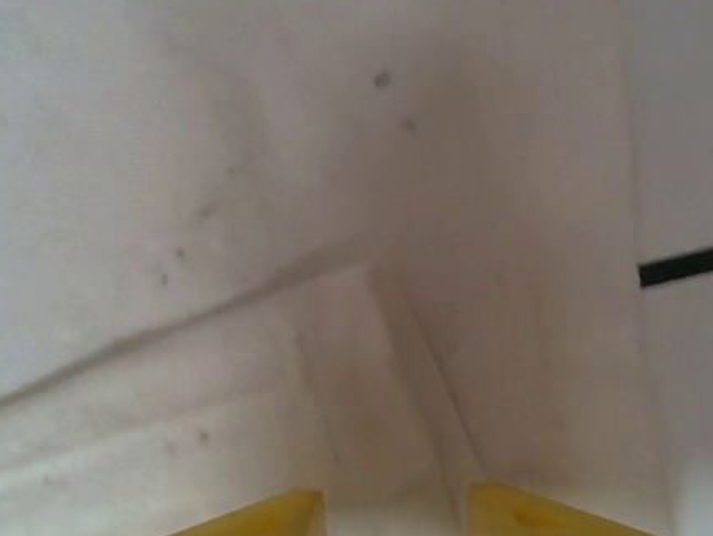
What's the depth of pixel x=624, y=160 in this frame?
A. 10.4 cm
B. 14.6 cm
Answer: A
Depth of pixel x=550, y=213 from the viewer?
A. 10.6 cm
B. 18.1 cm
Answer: A
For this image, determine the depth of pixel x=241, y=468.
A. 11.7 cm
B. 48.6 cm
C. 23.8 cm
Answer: A
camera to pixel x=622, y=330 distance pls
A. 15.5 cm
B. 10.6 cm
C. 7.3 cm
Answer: B
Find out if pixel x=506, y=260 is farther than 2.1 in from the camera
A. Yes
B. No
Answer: A
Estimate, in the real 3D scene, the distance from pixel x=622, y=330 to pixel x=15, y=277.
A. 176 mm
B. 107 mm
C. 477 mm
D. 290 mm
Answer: B
